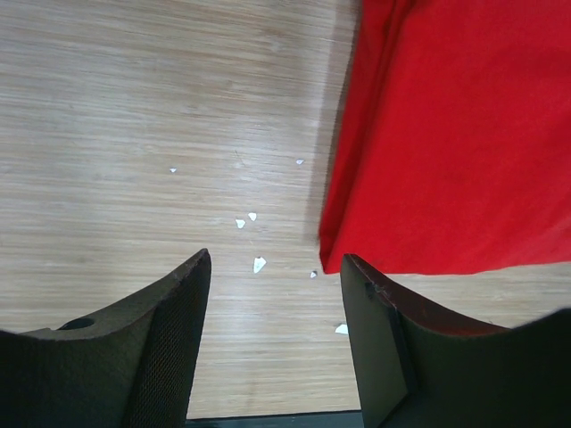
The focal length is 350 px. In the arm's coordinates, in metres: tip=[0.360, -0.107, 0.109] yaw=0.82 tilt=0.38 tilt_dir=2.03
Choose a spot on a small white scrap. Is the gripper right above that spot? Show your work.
Small white scrap: pixel (259, 262)
Going straight down, the gripper lands at: (259, 171)
Gap right in the image ≈ -0.002 m
Gap up in the image ≈ -0.077 m
Image right, in the arm's axes = (cos(yaw), sin(yaw)) = (cos(0.82), sin(0.82)) = (0.682, 0.731)
Image up, in the arm's axes = (-sin(yaw), cos(yaw)) = (-0.731, 0.682)
Move = gap right · image right + gap up · image up = -0.002 · (0.682, 0.731) + (-0.077) · (-0.731, 0.682) = (0.055, -0.054) m
Target = tip + move = (0.360, -0.107) + (0.055, -0.054) = (0.415, -0.161) m
Length of the move = √(0.055² + (-0.054)²) = 0.077 m
Lined up (within 0.02 m)? 0.077 ≥ 0.02, so no
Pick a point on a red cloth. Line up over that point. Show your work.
Red cloth: pixel (451, 180)
Going straight down, the gripper lands at: (259, 171)
Gap right in the image ≈ 0.136 m
Gap up in the image ≈ -0.011 m
Image right, in the arm's axes = (cos(yaw), sin(yaw)) = (cos(0.82), sin(0.82)) = (0.682, 0.731)
Image up, in the arm's axes = (-sin(yaw), cos(yaw)) = (-0.731, 0.682)
Move = gap right · image right + gap up · image up = 0.136 · (0.682, 0.731) + (-0.011) · (-0.731, 0.682) = (0.101, 0.092) m
Target = tip + move = (0.360, -0.107) + (0.101, 0.092) = (0.461, -0.015) m
Length of the move = √(0.101² + 0.092²) = 0.137 m
Lined up to begin with (within 0.02 m)? 0.137 ≥ 0.02, so no
